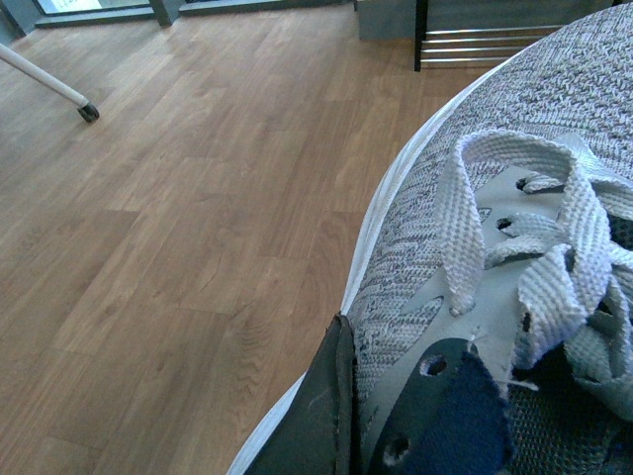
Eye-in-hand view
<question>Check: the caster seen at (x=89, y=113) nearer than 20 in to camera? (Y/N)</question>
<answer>N.</answer>
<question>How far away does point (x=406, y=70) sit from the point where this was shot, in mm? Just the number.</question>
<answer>1106</answer>
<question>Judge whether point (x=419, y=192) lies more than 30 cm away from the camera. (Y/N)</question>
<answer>N.</answer>
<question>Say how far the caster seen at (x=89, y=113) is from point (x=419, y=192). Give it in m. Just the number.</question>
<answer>1.368</answer>
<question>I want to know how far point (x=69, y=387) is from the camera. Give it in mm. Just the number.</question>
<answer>621</answer>
